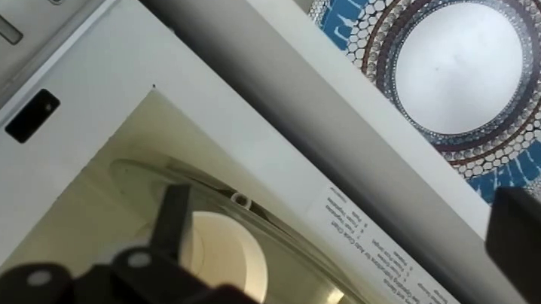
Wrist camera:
I want to know how far point <71, 282> is from the camera. No need to be exact. Tell me briefly.

I'd say 107 mm.

Report the depth value at point <300, 122>. No need to be exact. Tell me briefly.

I'd say 321 mm.

Check which of point <528, 285> and point <242, 97> is farther from the camera. Tell me briefly.

Point <242, 97>.

Which is farther away in this picture, point <13, 86> or point <302, 83>? Tell me briefly.

Probably point <302, 83>.

What depth does the camera see point <458, 10> at? No need to be exact. Tell me briefly.

Point <458, 10> sits about 711 mm away.

